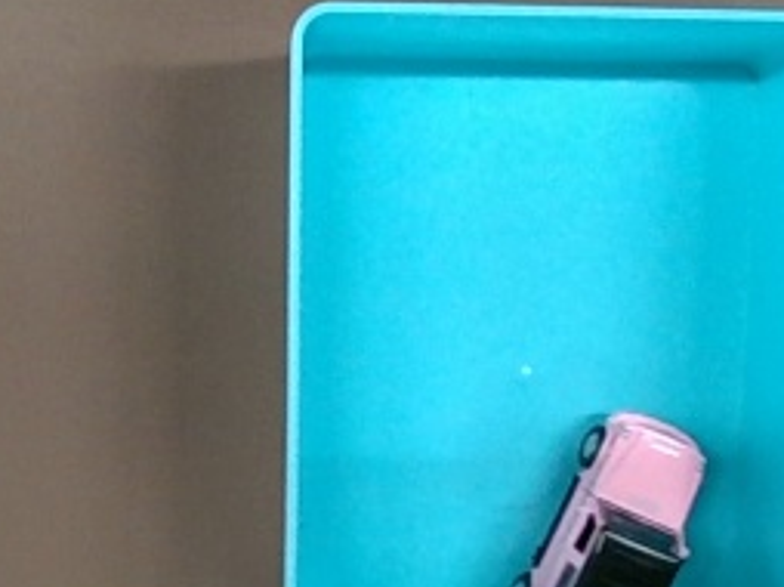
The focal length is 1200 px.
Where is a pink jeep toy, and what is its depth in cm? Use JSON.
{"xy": [612, 551], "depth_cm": 51.3}
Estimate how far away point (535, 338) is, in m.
0.559
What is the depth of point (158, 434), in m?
0.552
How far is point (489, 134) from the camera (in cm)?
55.0
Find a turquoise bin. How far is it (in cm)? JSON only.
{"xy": [566, 217], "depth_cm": 55.5}
